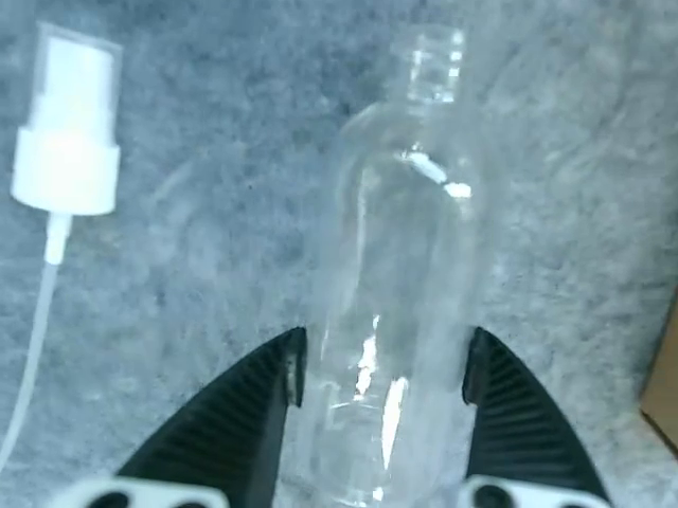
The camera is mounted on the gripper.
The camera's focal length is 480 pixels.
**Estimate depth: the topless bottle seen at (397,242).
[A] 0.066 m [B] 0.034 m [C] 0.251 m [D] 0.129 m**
D

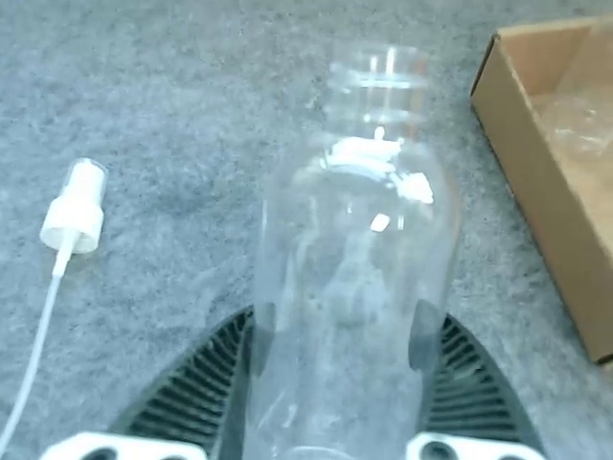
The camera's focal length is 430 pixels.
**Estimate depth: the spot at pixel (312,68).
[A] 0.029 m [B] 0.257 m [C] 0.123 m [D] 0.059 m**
B

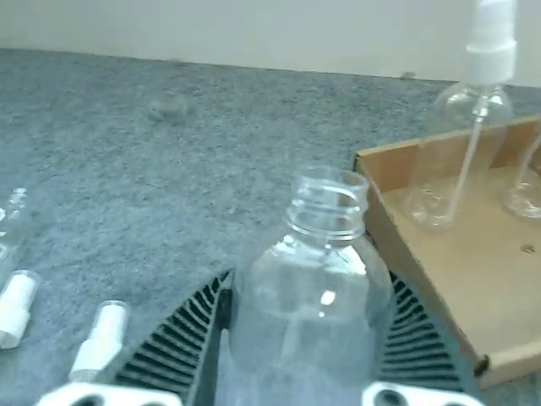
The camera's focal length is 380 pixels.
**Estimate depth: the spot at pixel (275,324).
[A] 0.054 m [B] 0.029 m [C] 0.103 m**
C

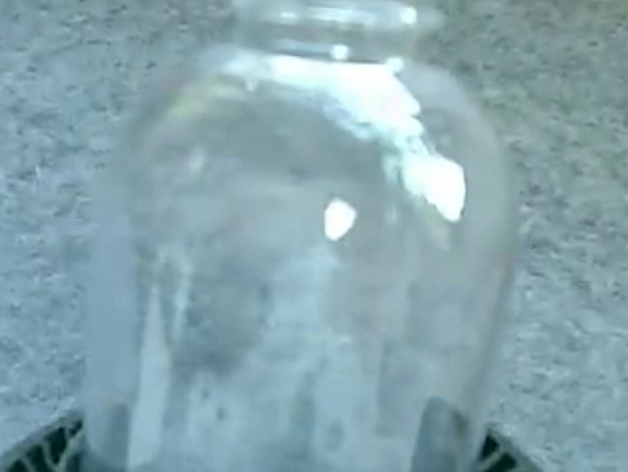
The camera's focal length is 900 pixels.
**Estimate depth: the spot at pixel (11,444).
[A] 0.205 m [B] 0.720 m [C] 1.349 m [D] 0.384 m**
A

